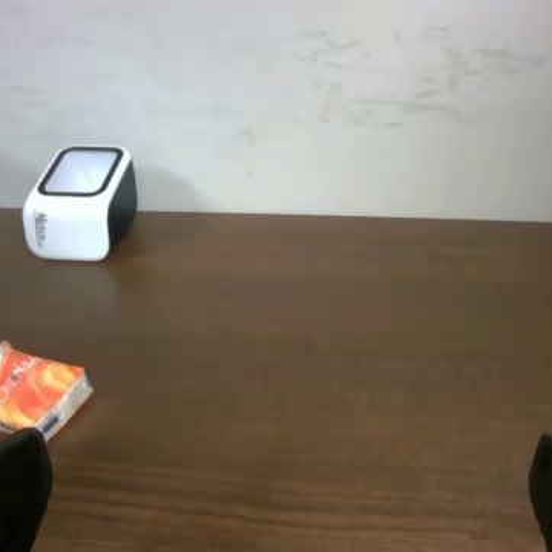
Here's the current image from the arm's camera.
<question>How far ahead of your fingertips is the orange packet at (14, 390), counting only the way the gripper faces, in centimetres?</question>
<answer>17.9 centimetres</answer>
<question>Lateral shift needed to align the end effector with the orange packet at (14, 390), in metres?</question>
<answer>left: 0.173 metres</answer>
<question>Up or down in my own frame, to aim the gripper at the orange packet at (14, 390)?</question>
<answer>down</answer>
